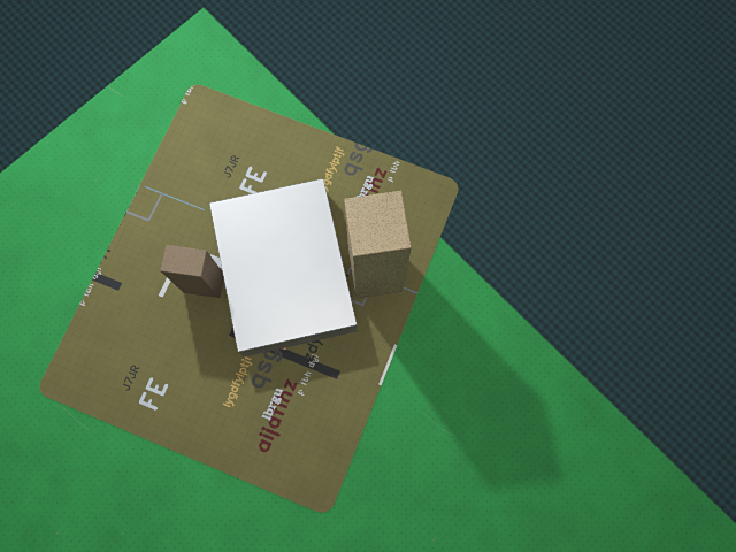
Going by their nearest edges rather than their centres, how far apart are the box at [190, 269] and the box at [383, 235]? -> 7.3 inches
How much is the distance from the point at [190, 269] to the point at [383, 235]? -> 10.6 inches
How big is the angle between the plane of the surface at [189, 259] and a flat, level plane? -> 0 deg
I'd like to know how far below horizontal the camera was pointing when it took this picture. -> 76 deg
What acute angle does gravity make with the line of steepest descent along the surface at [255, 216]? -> 90 deg
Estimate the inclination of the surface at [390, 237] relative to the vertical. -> 90 deg
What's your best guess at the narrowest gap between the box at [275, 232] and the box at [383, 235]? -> 0.3 inches
